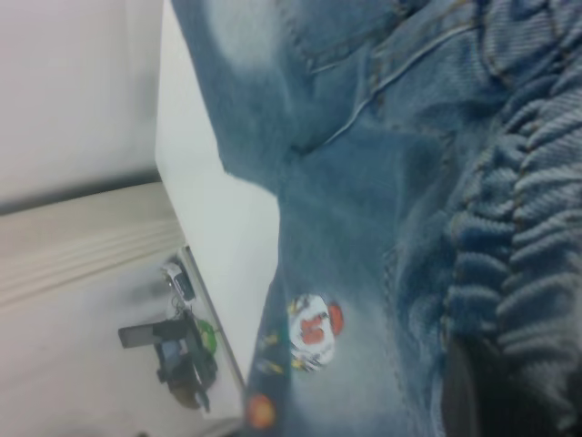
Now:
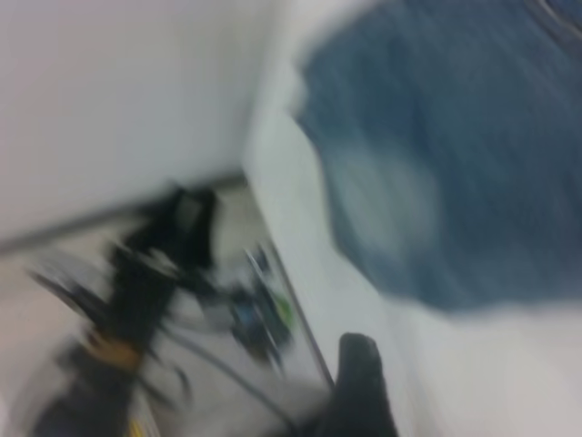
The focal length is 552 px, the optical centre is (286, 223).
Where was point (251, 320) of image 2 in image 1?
[176, 354]
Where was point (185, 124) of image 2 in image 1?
[87, 101]
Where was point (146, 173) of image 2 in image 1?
[48, 159]
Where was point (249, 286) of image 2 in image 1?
[174, 312]
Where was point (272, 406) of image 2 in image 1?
out of view
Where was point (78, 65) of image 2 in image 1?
out of view
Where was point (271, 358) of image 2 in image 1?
[197, 394]
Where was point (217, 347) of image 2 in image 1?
[141, 387]
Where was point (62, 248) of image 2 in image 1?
out of view
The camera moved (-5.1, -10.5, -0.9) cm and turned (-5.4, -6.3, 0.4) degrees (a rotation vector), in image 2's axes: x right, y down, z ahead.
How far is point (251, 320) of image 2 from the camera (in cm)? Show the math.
In image 1: (176, 354)
Lens distortion: small
Without the rotation = (176, 354) rotated by (5.4, 6.3, -0.4) degrees = (240, 299)
Shift in y = 299 - 320 = -21 px
Pixels from centre = 299 - 223 = 76 px
Depth = (focal length * move down - pixels from centre * move ahead) / shift = (552 * (-10.5) - 76 * (-0.9)) / (-21) = (-5796 - (-68.4)) / (-21) = -5727.6 / (-21) = 272.7 cm
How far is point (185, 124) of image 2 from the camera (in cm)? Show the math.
In image 1: (87, 101)
Lens distortion: small
Without the rotation = (87, 101) rotated by (5.4, 6.3, -0.4) degrees = (148, 51)
Shift in y = 51 - 124 = -73 px
Pixels from centre = 51 - 223 = -172 px
Depth = (focal length * move down - pixels from centre * move ahead) / shift = (552 * (-10.5) - (-172) * (-0.9)) / (-73) = (-5796 - 154.8) / (-73) = -5950.8 / (-73) = 81.5 cm
